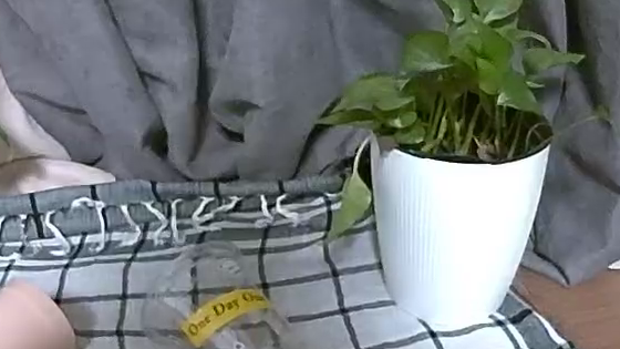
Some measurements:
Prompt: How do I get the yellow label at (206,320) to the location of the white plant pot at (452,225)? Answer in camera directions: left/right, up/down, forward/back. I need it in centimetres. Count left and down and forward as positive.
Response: (-17.9, -6.5, +1.3)

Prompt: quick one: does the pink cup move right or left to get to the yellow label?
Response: right

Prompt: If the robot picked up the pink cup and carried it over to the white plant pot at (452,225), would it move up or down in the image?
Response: up

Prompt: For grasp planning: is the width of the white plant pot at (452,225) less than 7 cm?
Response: No

